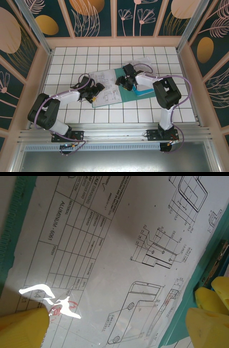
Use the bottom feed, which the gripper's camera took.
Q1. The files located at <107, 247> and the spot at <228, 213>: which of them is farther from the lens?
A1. The spot at <228, 213>.

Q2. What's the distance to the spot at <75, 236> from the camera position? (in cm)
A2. 8.5 cm.

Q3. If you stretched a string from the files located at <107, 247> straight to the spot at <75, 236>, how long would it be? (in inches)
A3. 1.0 in.

